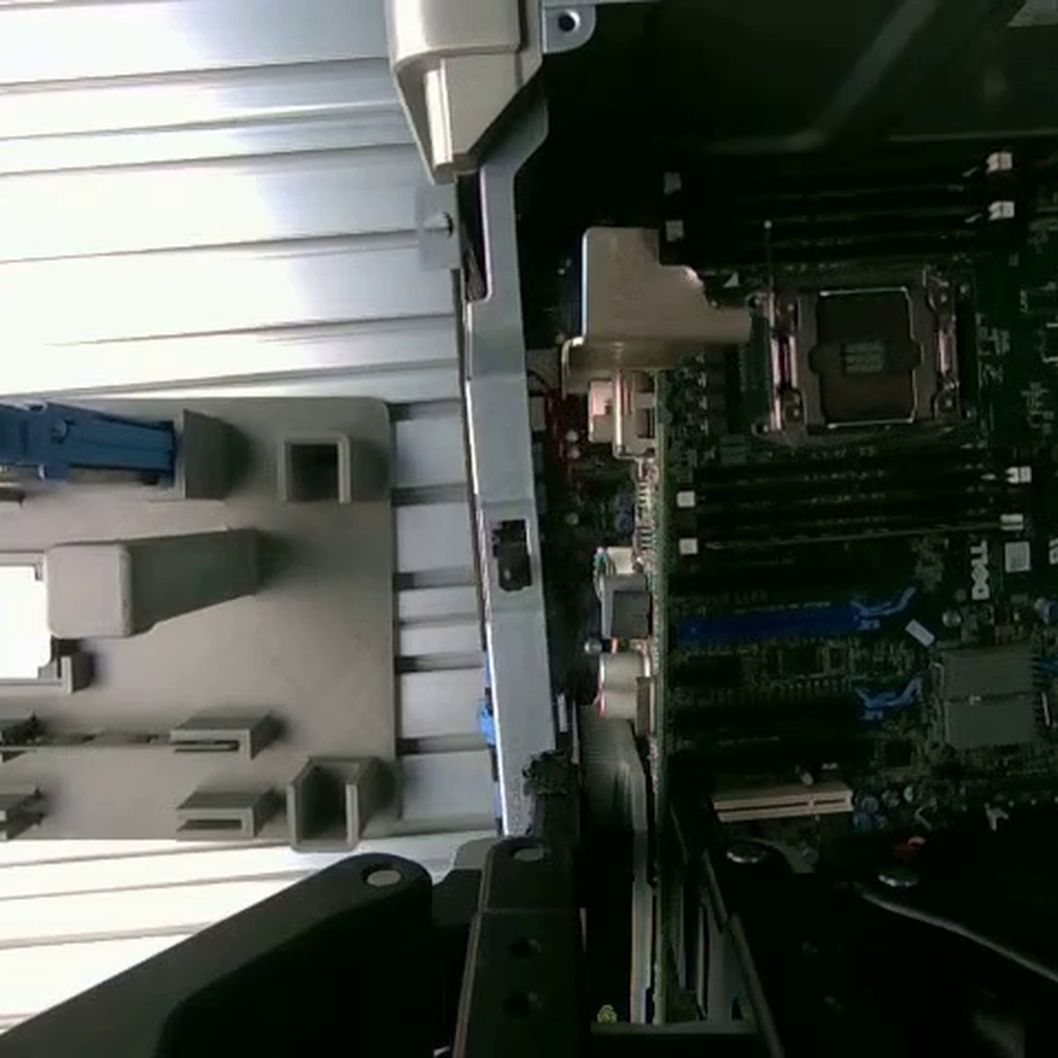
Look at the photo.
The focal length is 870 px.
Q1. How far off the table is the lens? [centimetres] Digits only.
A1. 40.8

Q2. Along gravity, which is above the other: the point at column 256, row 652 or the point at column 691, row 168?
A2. point at column 691, row 168

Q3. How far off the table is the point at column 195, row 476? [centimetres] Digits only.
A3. 3.4

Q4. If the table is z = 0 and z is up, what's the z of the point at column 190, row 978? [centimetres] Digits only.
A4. 33.0

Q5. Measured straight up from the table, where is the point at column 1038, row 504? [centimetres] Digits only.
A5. 1.5

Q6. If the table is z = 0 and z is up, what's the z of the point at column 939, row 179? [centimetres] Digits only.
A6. 2.1

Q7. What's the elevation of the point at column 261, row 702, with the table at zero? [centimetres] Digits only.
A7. 0.0

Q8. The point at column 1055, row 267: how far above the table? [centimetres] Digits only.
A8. 1.6

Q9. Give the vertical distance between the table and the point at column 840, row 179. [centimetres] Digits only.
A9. 2.0

